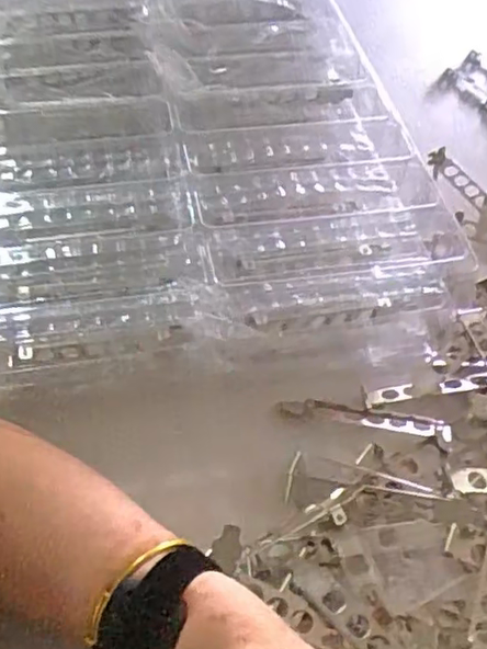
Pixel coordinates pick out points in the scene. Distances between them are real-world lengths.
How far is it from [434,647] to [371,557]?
59 millimetres

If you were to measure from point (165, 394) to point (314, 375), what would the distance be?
107 mm

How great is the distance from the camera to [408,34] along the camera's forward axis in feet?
4.008

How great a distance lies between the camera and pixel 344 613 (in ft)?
1.183

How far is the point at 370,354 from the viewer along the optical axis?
47.6cm

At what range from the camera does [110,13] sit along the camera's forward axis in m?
0.608

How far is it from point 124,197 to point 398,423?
254 mm

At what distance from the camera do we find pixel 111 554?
30.3 cm

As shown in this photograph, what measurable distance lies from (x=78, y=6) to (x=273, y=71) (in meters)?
0.193

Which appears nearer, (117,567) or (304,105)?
(117,567)

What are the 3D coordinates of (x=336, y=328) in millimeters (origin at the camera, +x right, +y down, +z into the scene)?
(65, 3, 461)

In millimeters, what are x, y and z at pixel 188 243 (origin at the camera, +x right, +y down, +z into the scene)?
(-37, -54, 452)

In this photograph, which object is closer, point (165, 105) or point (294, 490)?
point (294, 490)

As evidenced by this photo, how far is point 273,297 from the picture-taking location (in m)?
0.432

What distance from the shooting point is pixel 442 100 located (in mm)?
761

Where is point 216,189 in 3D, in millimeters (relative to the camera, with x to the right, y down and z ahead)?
(-20, -98, 495)

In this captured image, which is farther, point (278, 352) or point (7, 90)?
point (7, 90)

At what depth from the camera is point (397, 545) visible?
0.389 m

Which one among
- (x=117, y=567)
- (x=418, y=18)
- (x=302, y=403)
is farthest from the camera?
(x=418, y=18)

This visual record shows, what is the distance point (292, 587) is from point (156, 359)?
0.174 metres

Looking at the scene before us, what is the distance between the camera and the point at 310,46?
0.596 m

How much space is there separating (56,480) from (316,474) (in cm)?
17.4

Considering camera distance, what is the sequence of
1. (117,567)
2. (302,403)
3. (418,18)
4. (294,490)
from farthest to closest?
1. (418,18)
2. (302,403)
3. (294,490)
4. (117,567)
